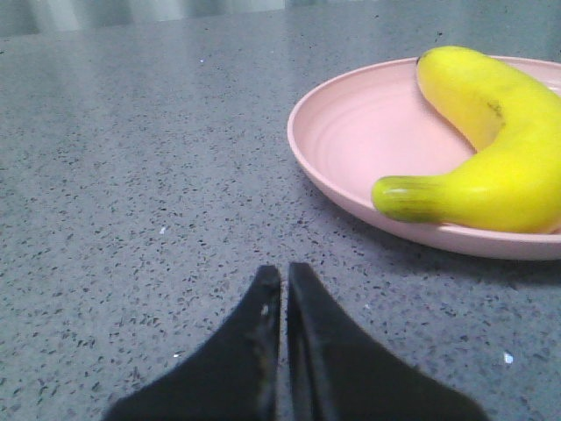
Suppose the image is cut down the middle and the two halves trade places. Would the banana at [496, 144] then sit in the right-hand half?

no

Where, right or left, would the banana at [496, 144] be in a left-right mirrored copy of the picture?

left

